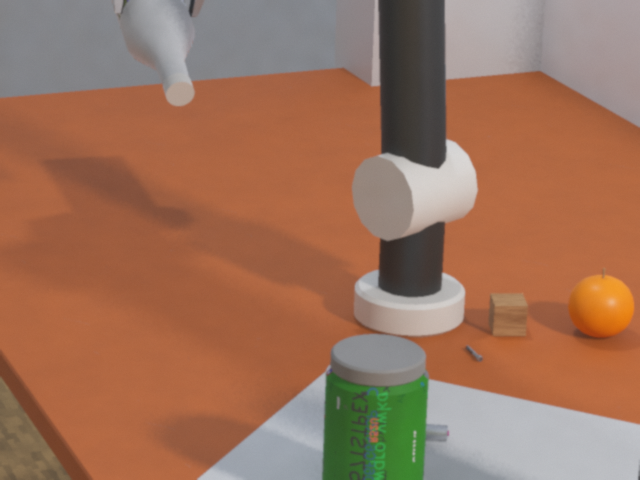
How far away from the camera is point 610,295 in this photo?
7.204ft

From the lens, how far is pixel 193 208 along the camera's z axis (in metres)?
2.544

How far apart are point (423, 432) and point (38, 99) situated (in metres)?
1.221

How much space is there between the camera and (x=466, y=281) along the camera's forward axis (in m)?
2.358

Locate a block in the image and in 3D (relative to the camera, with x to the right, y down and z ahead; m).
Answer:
(508, 314), at (0.186, 0.074, 2.214)

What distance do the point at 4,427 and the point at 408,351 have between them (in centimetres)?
195.9

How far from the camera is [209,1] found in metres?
4.452

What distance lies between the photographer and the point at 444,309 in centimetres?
220.9

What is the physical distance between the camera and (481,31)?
306.0 cm

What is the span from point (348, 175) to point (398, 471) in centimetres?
88.7

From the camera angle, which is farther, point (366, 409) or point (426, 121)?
point (426, 121)

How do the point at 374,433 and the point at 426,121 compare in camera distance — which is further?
the point at 426,121

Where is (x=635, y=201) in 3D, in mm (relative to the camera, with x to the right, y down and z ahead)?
(368, -45, 2614)

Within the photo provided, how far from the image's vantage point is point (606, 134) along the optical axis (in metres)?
2.853

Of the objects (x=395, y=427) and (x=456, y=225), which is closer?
(x=395, y=427)

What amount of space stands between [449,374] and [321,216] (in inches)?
17.62

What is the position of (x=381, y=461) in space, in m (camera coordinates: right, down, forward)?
(0.050, 0.179, 1.816)

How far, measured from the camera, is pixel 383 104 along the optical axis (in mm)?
2174
